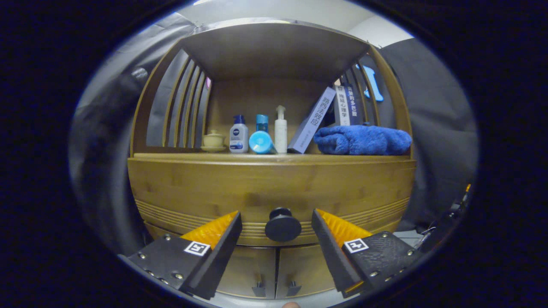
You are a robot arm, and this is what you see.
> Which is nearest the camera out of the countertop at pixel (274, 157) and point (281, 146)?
countertop at pixel (274, 157)
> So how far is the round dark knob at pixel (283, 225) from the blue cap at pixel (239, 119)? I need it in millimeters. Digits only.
392
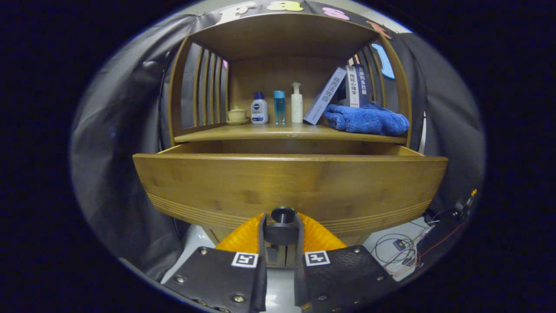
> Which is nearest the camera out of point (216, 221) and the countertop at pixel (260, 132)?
point (216, 221)
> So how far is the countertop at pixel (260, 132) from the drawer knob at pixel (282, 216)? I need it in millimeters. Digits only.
164
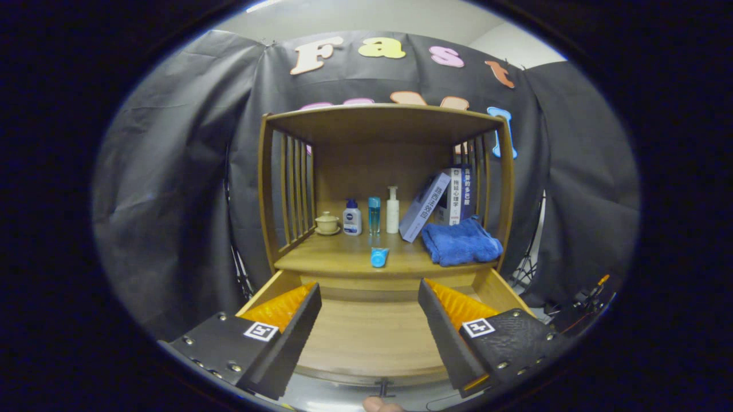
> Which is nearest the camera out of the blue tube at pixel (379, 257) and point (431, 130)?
blue tube at pixel (379, 257)
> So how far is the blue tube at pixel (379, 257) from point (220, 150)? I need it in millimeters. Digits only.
759
